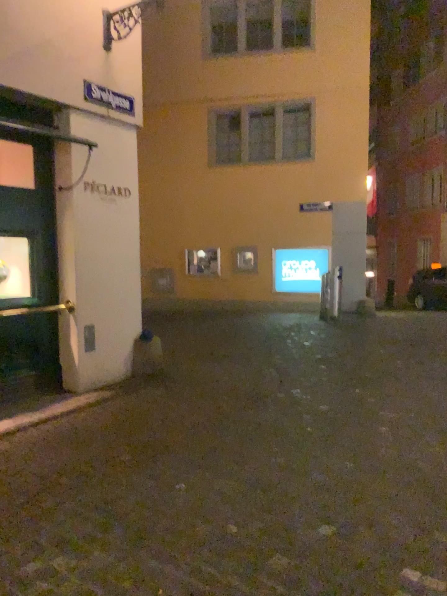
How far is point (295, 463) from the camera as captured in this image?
346 cm

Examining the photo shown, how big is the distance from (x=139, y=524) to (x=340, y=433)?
1890 mm

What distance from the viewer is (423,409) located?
14.7ft

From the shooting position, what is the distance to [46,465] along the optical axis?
140 inches

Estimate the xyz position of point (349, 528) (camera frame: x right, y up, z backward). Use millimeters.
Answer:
(670, -1254, -2631)

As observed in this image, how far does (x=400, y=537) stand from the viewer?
254 centimetres

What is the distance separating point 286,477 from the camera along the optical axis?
326cm

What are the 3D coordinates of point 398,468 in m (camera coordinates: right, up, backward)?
(1.17, -1.18, -3.33)

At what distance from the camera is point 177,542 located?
8.37 feet

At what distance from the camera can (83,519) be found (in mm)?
2834

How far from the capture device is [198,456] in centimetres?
365

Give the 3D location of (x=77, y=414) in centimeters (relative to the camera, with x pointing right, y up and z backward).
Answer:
(-135, -114, -459)

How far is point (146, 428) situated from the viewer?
426 cm

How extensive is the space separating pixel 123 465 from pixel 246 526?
1183mm
